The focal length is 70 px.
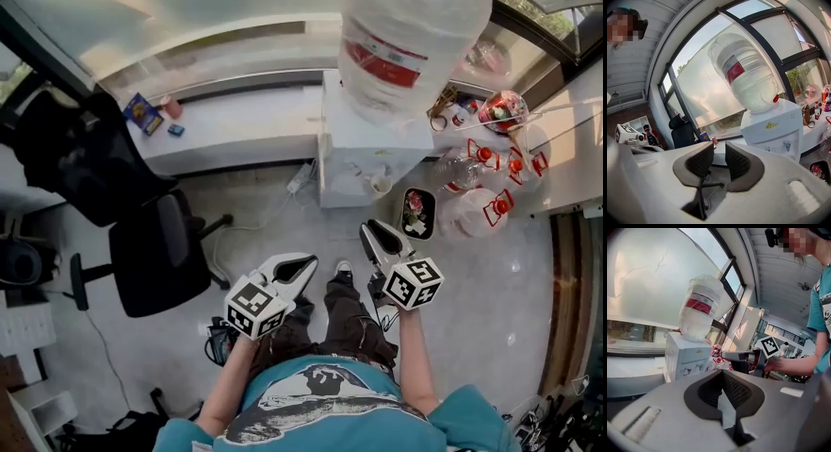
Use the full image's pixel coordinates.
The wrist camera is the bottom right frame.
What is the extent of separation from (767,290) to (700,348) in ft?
8.856

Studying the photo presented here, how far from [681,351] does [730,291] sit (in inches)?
58.73

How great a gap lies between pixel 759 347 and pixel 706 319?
345mm

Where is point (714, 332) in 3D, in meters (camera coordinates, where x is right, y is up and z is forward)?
(-0.140, 0.247, 1.997)

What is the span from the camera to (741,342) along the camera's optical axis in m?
1.585

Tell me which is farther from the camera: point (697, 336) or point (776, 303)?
point (776, 303)

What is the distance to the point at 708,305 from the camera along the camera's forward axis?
38.2 centimetres

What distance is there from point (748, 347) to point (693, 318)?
1442 millimetres

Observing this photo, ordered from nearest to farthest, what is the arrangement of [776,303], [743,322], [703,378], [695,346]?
[703,378] → [695,346] → [743,322] → [776,303]

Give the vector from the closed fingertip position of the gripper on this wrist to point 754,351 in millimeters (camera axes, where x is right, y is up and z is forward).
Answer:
(100, 16, 84)

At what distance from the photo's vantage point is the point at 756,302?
2284mm

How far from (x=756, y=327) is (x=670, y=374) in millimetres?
1694

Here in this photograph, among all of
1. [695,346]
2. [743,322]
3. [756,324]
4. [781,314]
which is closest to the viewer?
[695,346]

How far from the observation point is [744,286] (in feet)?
5.171

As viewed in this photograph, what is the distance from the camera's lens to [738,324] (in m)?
1.637

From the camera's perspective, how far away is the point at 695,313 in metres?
0.367

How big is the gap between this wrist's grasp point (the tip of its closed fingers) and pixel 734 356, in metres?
0.100

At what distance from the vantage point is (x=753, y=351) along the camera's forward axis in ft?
0.640

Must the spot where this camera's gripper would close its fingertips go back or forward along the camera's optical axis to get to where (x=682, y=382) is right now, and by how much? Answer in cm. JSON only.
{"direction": "back", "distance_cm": 4.5}

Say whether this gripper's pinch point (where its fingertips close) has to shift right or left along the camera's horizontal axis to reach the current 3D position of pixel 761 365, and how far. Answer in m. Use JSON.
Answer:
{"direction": "right", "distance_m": 0.113}

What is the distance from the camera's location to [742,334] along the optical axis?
157.3 cm

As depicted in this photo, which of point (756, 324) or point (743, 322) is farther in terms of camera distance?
point (743, 322)

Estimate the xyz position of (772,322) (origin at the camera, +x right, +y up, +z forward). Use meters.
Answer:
(5.080, 1.666, 5.057)

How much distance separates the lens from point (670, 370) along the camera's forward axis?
42.7 centimetres

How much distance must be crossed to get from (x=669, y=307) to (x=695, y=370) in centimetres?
76.5

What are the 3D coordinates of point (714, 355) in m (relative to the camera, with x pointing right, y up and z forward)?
(-0.110, -0.346, 1.411)

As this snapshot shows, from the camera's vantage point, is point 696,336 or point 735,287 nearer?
point 696,336
